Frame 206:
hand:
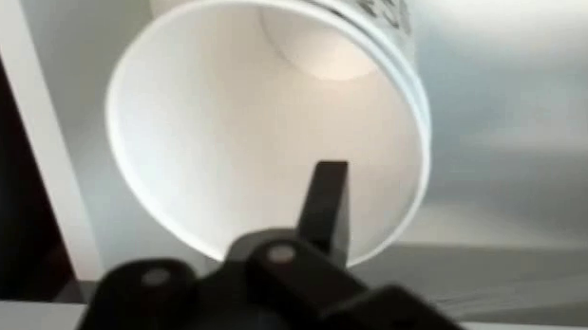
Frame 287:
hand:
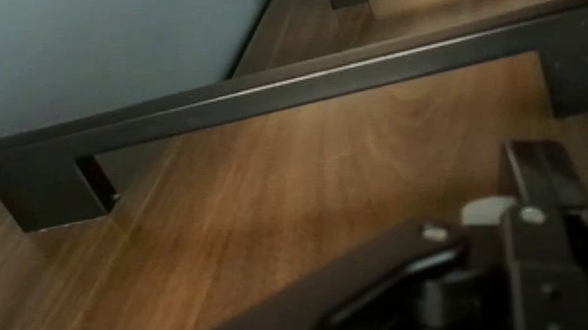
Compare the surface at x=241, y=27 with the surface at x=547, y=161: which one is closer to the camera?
surface at x=547, y=161
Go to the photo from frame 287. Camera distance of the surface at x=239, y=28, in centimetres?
70.2
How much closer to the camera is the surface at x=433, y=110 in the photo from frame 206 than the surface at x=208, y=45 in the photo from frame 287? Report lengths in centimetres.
31.9
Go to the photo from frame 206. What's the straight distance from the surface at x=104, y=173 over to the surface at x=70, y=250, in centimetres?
3.3
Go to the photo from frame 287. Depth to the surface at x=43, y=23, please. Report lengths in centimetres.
44.3
